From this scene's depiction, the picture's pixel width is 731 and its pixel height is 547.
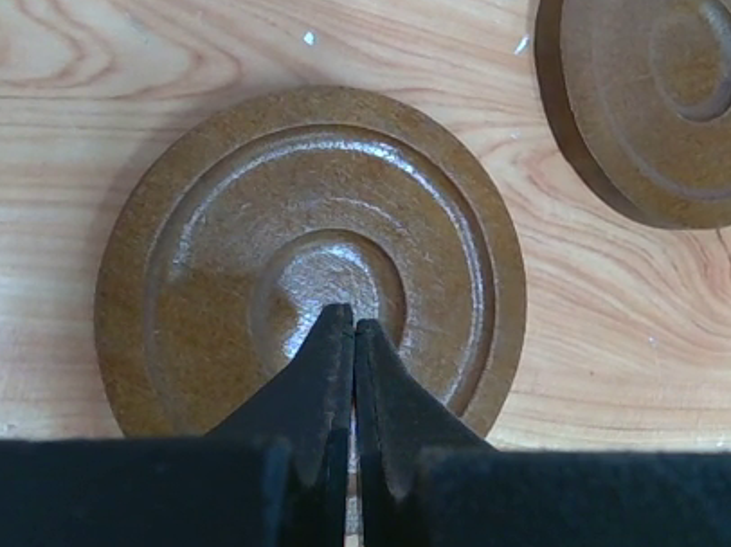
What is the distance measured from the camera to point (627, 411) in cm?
22.2

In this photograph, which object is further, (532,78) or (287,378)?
(532,78)

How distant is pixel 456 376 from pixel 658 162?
0.091 metres

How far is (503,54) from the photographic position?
0.196 meters

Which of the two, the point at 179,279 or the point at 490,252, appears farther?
the point at 490,252

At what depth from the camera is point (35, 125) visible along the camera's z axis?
0.492 feet

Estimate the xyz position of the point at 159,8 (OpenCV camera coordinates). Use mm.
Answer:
(-48, -61, 158)

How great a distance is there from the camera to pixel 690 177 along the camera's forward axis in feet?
0.706

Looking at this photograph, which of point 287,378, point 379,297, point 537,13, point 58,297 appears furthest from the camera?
point 537,13

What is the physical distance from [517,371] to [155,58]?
129 mm

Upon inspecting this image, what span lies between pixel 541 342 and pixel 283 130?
0.325ft

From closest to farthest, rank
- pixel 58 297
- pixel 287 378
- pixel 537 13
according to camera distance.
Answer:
pixel 287 378 → pixel 58 297 → pixel 537 13

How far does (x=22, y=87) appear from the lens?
148mm

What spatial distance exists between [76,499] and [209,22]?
150 millimetres

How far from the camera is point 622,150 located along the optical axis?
0.203 meters

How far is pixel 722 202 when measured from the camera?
0.718 feet

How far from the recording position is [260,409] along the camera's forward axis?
0.093 metres

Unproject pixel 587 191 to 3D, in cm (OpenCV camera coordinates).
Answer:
(6.7, -2.5, 21.1)

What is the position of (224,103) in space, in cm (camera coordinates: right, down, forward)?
(-3.4, -4.1, 16.6)

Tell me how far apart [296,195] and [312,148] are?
12mm

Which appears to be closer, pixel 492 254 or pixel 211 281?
pixel 211 281

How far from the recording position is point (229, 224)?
0.160 m

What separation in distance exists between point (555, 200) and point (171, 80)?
0.370ft
